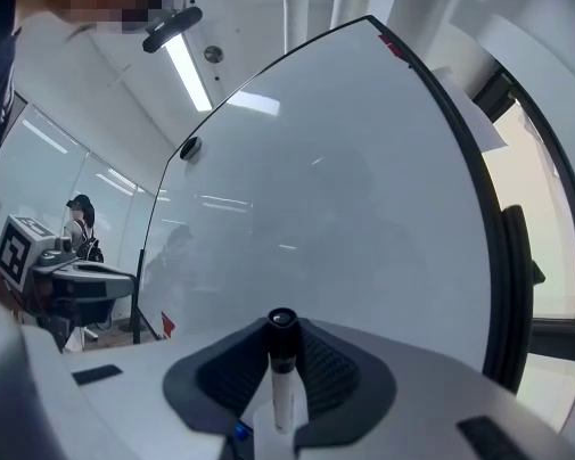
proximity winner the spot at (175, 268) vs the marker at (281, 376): The marker at (281, 376).
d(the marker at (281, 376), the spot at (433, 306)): 14 centimeters.
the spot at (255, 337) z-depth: 9 centimeters.
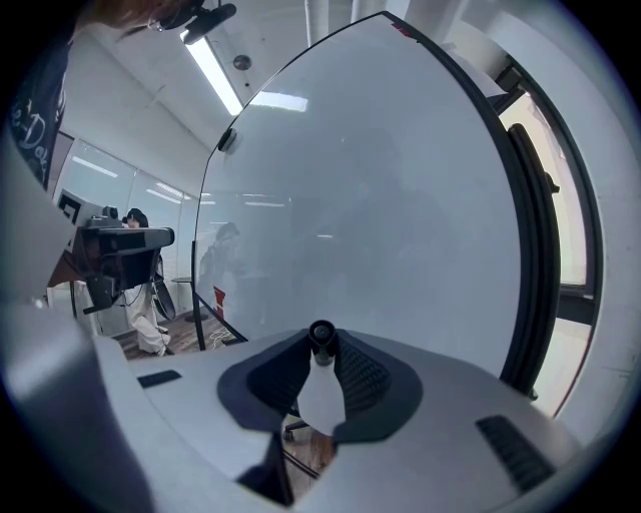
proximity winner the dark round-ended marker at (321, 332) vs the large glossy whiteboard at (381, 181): The dark round-ended marker.
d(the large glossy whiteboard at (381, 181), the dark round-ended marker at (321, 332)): 16 centimeters.
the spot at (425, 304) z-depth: 12 centimeters.
